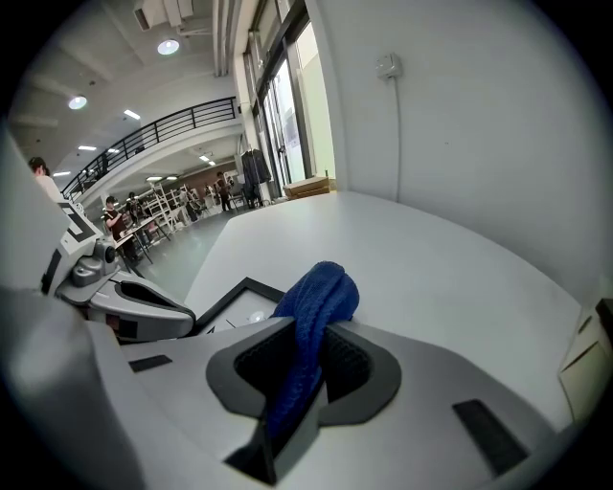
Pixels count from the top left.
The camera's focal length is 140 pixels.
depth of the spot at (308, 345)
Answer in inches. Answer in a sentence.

The estimated depth of the spot at (308, 345) from the camera is 3.4 inches.

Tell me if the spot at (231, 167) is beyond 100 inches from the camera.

yes

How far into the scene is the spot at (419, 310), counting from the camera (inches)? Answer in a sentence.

The spot at (419, 310) lies at roughly 5.0 inches from the camera.

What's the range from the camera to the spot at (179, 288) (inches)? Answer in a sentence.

The spot at (179, 288) lies at roughly 57.3 inches from the camera.

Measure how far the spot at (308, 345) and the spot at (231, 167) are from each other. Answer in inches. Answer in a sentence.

As the crow flies, the spot at (308, 345) to the spot at (231, 167) is 203.3 inches.

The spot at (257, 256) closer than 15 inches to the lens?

yes

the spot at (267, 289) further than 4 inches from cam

yes

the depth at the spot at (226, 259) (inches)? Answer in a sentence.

The camera sees the spot at (226, 259) at a depth of 11.1 inches.

